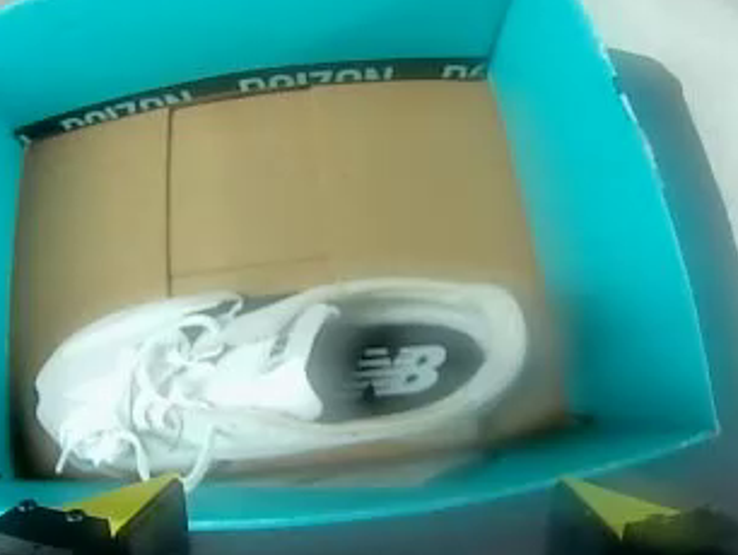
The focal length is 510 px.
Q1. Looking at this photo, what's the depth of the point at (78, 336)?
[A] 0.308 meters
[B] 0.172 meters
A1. A

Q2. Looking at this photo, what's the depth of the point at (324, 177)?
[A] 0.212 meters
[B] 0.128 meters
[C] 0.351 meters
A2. C

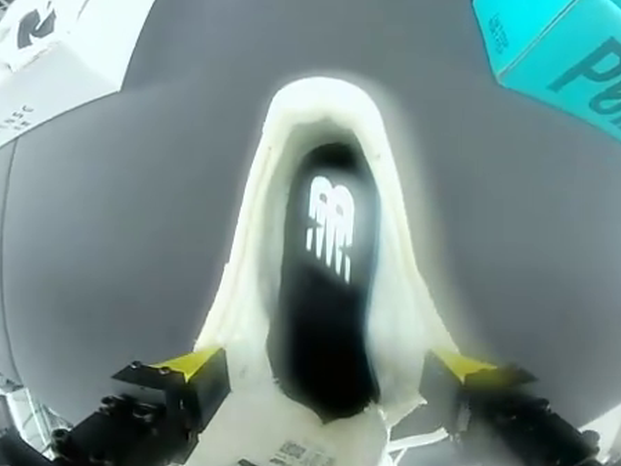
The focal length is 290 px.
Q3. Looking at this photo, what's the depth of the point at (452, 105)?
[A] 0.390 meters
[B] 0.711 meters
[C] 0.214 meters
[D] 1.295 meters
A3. C

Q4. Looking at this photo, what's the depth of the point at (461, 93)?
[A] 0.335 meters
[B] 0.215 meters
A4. B

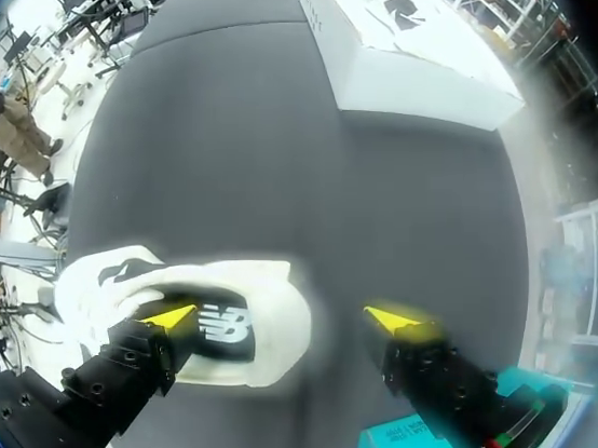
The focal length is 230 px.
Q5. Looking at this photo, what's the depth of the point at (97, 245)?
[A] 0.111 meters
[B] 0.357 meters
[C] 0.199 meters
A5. C

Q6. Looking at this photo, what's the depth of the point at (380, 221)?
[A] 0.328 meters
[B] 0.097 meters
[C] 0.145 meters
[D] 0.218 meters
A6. D

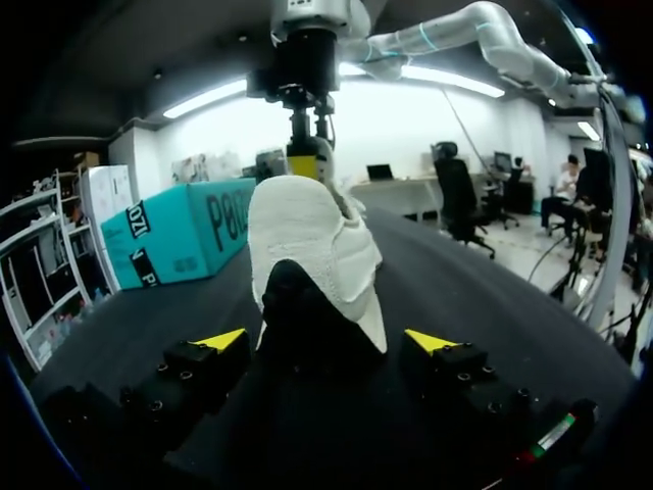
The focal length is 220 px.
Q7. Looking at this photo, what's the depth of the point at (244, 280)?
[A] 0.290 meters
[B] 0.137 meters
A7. A

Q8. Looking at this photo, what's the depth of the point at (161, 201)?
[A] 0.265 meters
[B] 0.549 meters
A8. A

